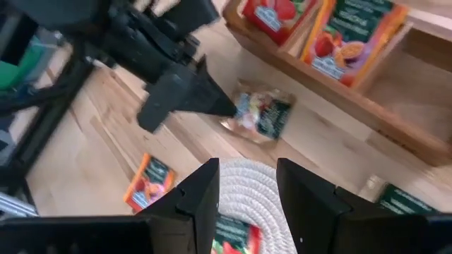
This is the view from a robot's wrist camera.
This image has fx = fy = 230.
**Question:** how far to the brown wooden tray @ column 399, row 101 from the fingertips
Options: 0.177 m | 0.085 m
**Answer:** 0.177 m

